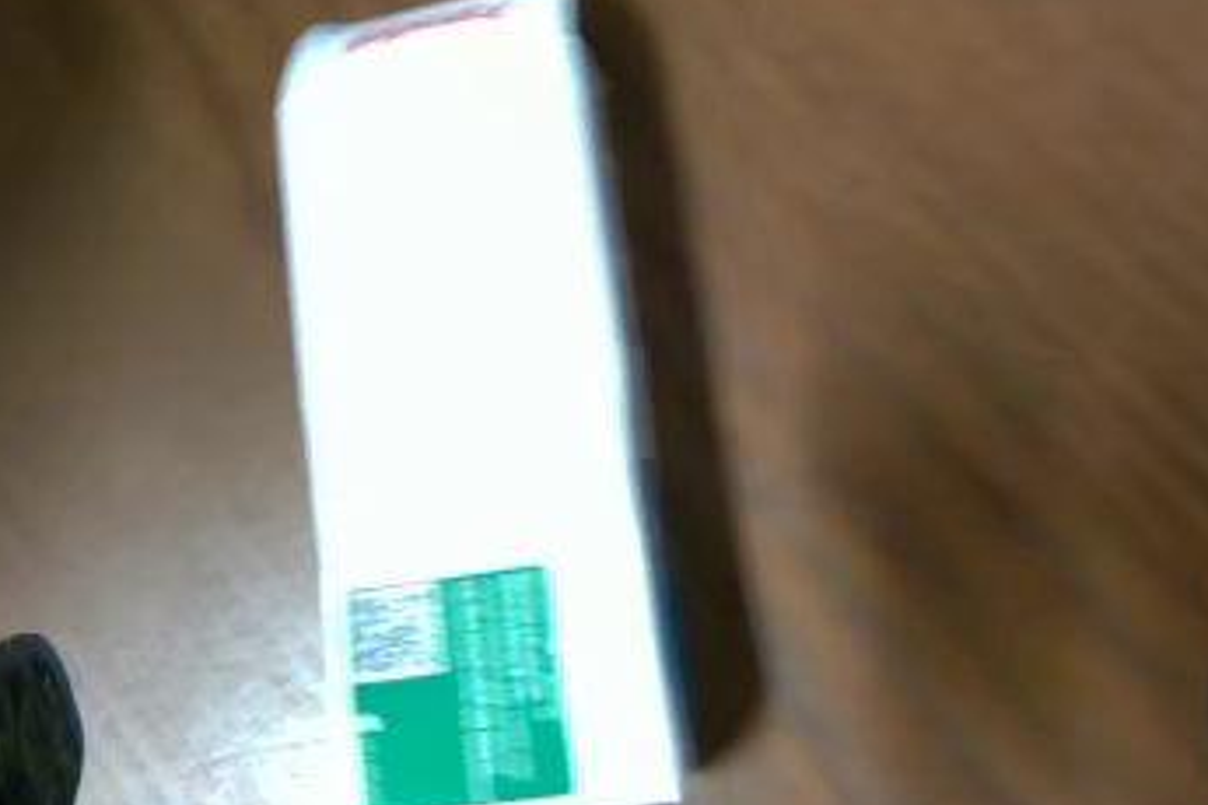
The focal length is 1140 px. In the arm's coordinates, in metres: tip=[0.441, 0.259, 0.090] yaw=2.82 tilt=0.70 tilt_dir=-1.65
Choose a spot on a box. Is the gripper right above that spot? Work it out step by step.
Box: pixel (460, 288)
Going straight down, the gripper lands at: (740, 653)
Error right in the image ~ -0.040 m
Error up in the image ~ 0.057 m
Image right, in the arm's axes = (cos(yaw), sin(yaw)) = (cos(2.82), sin(2.82)) = (-0.949, 0.316)
Image up, in the arm's axes = (-sin(yaw), cos(yaw)) = (-0.316, -0.949)
Move = error right * image right + error up * image up = -0.040 * (-0.949, 0.316) + 0.057 * (-0.316, -0.949) = (0.020, -0.067) m
Goal = tip + move = (0.441, 0.259) + (0.020, -0.067) = (0.461, 0.192) m
Length of the move = sqrt(0.020**2 + (-0.067)**2) = 0.070 m
Lined up (within 0.02 m)? 0.070 >= 0.02, so no
